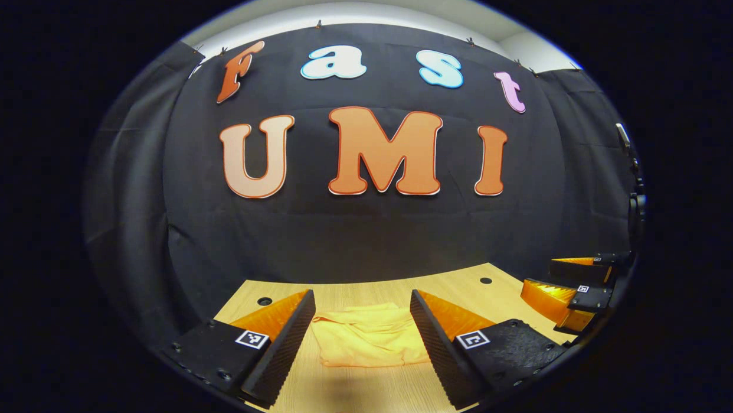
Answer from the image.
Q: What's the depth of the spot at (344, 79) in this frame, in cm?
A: 51.1 cm
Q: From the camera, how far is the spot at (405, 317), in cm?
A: 45.2 cm
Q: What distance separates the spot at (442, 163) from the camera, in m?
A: 0.596 m
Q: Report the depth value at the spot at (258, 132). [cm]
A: 51.1 cm
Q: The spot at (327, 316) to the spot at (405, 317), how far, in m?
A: 0.230 m
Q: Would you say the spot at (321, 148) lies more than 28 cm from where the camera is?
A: yes
